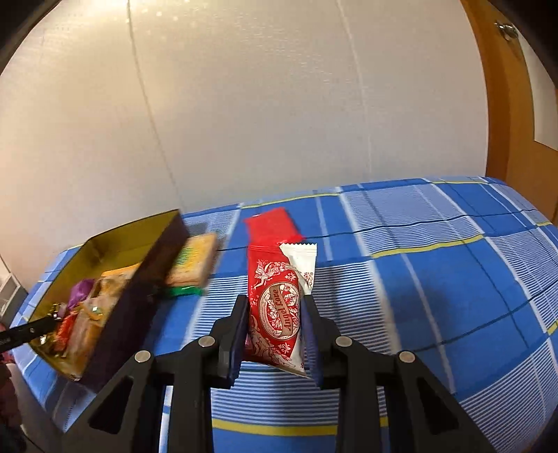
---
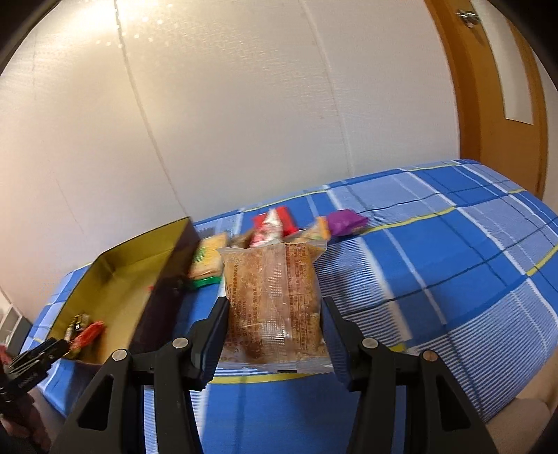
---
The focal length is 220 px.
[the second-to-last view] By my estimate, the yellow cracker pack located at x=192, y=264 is 0.24 m from the camera.
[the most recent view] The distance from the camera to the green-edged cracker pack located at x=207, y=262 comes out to 0.28 m.
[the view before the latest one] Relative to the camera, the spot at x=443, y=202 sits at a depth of 0.25 m.
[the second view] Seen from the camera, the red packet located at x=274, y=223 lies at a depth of 0.27 m.
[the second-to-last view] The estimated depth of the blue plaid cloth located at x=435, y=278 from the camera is 0.16 m.
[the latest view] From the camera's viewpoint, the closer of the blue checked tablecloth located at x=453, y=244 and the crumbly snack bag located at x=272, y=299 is the crumbly snack bag.
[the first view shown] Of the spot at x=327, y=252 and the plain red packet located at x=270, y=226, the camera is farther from the plain red packet located at x=270, y=226.
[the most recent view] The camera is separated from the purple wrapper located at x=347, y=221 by 0.24 m.
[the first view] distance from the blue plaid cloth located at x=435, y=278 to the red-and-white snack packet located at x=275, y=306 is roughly 0.16 m
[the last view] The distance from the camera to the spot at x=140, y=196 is 0.45 m.
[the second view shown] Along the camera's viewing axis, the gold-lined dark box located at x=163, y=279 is 0.22 m out.
